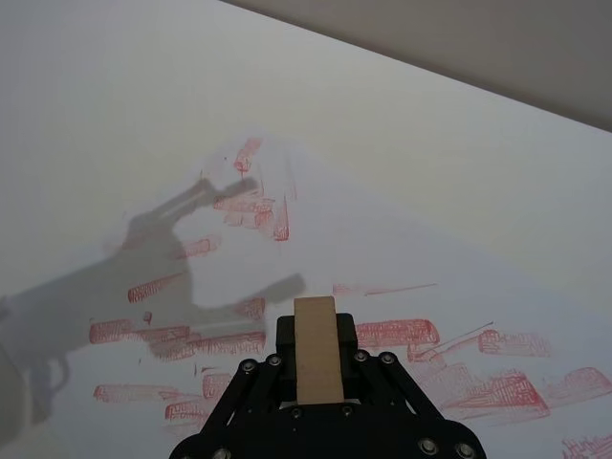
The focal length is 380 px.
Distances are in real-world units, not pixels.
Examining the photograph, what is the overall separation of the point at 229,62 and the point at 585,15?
270mm

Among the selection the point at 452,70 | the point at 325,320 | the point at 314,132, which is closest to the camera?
the point at 325,320

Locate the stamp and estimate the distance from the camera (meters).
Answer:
(316, 349), 0.143 meters

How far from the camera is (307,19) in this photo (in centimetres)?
36.8

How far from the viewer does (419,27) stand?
1.028 ft

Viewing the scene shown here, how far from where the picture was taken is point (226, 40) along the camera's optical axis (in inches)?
14.05

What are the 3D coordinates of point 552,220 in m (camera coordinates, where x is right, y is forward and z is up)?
(0.147, 0.224, 0.005)

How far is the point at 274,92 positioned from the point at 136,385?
0.232 metres

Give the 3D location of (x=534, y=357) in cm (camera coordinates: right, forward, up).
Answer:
(11.3, 18.6, -6.4)

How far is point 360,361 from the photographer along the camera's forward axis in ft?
0.458

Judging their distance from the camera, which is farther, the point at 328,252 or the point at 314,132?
the point at 314,132

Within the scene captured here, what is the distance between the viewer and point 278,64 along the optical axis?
0.327 m

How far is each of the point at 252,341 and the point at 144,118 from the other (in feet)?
0.701

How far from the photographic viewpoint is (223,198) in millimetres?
254

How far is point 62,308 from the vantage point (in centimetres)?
23.1

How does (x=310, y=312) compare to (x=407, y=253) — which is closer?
(x=310, y=312)

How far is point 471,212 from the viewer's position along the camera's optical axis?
232 millimetres

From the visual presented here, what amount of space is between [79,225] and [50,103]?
153 millimetres
